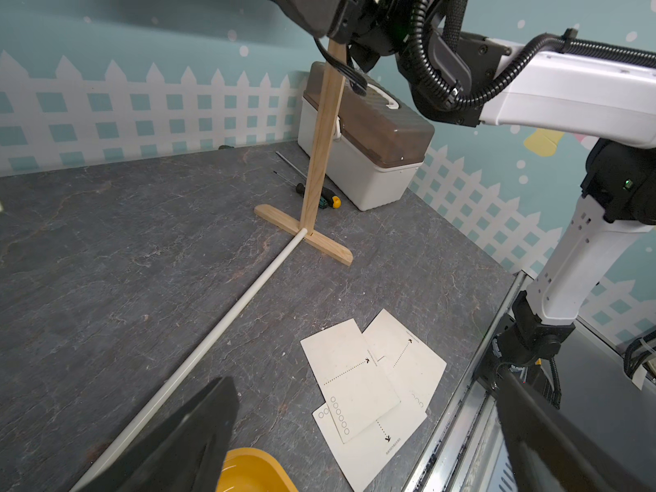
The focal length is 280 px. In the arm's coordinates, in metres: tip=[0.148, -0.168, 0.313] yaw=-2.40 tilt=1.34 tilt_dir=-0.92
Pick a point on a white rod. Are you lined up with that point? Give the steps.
White rod: at (146, 414)
Where the gripper would land if it went straight down: below the image
Gap right in the image ≈ -0.145 m
Gap up in the image ≈ 0.071 m
Image right, in the arm's axes = (cos(yaw), sin(yaw)) = (cos(-2.40), sin(-2.40)) = (-0.737, -0.675)
Image up, in the arm's axes = (-sin(yaw), cos(yaw)) = (0.675, -0.737)
Move = gap right × image right + gap up × image up = -0.145 × (-0.737, -0.675) + 0.071 × (0.675, -0.737) = (0.155, 0.046) m
Target = tip + move = (0.148, -0.168) + (0.155, 0.046) = (0.303, -0.122) m
Length of the move = √(0.155² + 0.046²) = 0.162 m
Lined up (within 0.02 m)? 0.162 ≥ 0.02, so no
